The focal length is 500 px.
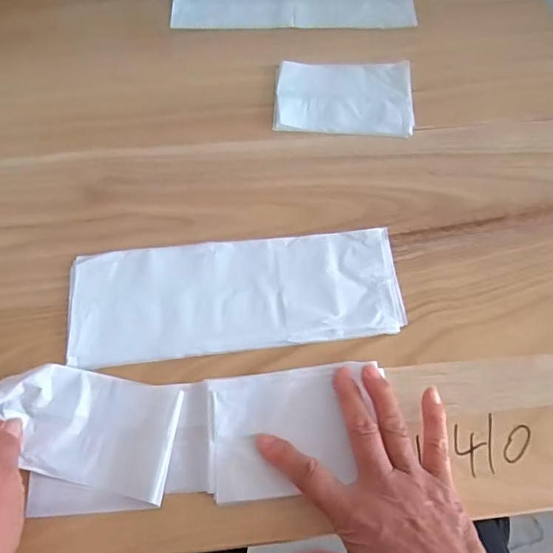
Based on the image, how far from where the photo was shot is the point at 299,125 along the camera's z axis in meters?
0.465

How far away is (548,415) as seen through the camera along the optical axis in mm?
360

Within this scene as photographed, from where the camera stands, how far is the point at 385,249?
1.348ft

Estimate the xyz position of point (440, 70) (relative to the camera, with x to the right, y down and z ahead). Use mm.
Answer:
(157, -198, 484)

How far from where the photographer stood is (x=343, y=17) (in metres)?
0.518

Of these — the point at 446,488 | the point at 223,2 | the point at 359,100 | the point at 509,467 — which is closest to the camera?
the point at 446,488

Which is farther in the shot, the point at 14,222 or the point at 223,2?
the point at 223,2

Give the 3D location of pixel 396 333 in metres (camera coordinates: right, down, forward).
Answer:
(0.092, 0.043, 0.385)

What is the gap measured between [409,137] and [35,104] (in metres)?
0.348

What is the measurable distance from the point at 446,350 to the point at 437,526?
132 millimetres

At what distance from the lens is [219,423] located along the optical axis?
354mm

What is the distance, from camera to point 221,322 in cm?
38.8

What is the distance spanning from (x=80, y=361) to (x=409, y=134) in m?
0.339

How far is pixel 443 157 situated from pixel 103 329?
32.3 cm

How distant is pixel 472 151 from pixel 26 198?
0.391 metres

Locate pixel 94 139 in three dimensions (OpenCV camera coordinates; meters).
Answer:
(-0.165, -0.124, 0.457)

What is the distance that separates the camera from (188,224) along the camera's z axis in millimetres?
429

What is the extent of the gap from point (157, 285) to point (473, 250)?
0.842ft

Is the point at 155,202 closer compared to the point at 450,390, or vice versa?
the point at 450,390

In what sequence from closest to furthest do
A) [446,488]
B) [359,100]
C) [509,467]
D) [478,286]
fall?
[446,488], [509,467], [478,286], [359,100]

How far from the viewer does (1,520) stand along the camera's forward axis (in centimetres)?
28.0

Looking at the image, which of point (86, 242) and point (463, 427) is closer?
point (463, 427)

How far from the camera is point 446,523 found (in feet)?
0.948
